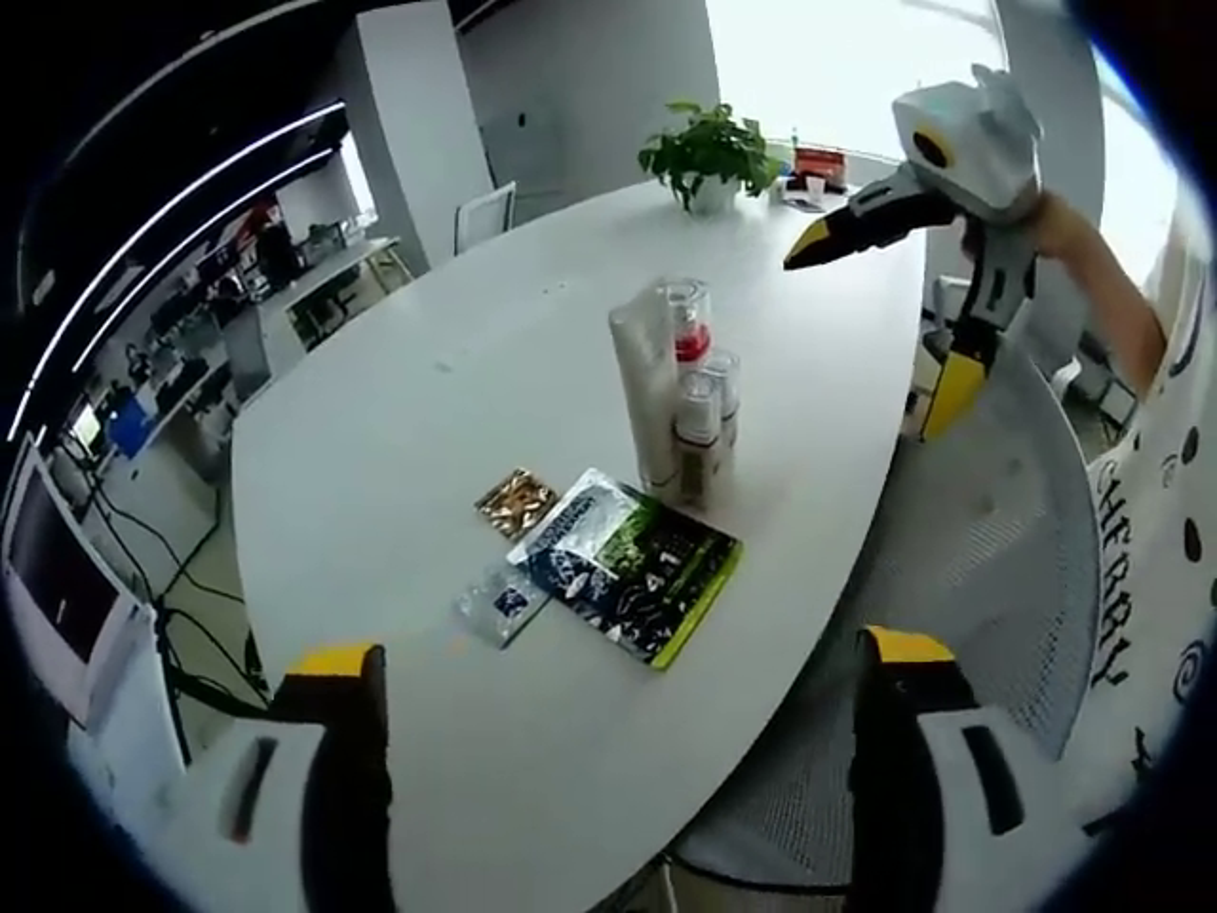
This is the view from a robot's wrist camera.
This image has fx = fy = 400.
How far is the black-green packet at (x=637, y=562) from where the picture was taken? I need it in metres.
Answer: 0.304 metres
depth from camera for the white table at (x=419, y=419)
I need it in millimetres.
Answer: 485 millimetres
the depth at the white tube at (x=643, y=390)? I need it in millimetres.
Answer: 244 millimetres
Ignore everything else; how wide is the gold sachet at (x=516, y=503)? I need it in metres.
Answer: 0.062 metres
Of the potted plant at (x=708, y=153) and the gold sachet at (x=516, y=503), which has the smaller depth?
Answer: the gold sachet
